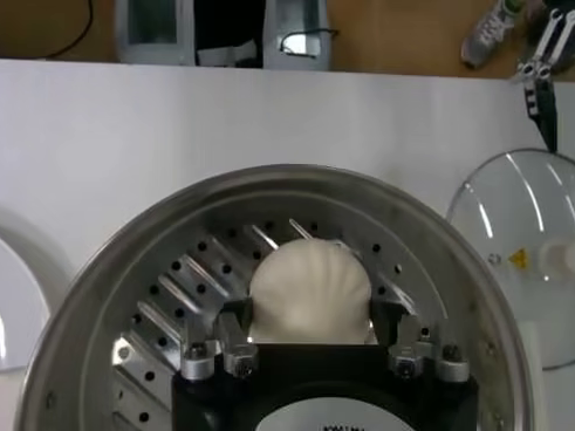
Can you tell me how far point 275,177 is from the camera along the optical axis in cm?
23.2

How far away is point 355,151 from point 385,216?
20.2 centimetres

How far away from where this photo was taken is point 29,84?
1.355 feet

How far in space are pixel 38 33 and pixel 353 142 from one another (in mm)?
1175

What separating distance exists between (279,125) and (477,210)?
0.923 ft

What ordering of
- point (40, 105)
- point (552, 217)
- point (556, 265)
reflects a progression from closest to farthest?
point (40, 105)
point (556, 265)
point (552, 217)

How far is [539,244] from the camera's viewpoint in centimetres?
50.7

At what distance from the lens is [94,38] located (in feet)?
3.84

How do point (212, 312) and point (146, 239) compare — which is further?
point (212, 312)

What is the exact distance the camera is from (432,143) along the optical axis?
497mm

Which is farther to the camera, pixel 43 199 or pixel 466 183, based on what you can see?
pixel 466 183

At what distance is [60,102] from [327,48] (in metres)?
0.80

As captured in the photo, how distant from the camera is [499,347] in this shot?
0.25 metres

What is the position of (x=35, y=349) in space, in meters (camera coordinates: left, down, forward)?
(0.131, 0.070, 0.199)

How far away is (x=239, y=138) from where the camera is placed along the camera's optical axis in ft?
1.48

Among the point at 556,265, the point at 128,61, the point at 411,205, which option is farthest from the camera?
the point at 128,61

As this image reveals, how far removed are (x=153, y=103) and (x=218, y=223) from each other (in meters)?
0.23

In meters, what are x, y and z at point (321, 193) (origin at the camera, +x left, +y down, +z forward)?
(-0.025, -0.016, 0.281)

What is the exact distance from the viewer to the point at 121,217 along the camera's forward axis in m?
0.42

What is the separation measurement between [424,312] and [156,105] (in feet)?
1.16

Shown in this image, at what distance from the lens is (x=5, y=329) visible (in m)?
0.38

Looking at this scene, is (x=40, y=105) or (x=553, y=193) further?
(x=553, y=193)

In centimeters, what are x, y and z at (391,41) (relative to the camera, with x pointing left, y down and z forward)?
(-36.9, -61.4, 134.5)
